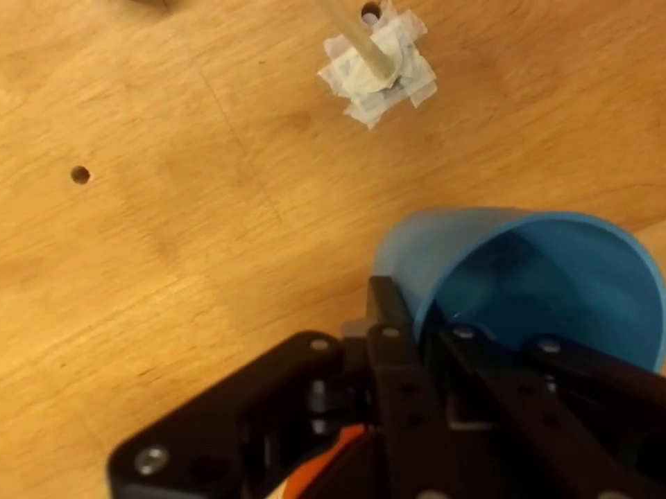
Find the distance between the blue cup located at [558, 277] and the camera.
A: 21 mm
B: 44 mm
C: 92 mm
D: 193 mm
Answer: D
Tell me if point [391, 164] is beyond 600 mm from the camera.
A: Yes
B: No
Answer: B
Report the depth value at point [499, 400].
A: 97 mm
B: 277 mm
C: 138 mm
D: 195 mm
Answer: A
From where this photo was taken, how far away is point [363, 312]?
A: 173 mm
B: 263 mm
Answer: B
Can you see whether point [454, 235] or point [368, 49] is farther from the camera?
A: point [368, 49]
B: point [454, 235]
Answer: A
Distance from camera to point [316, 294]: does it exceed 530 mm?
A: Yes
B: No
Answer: B
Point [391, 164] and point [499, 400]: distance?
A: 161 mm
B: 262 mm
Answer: A
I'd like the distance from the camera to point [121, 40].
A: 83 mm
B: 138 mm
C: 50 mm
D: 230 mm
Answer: D
